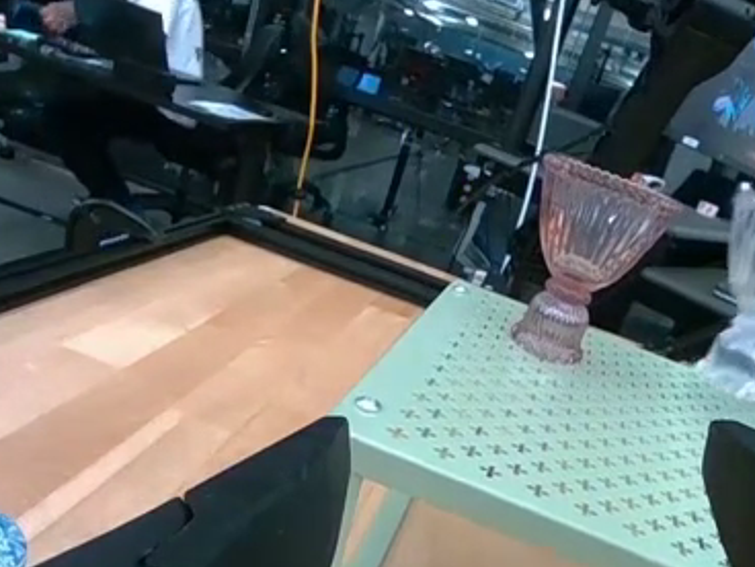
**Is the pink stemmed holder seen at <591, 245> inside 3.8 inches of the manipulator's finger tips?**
no

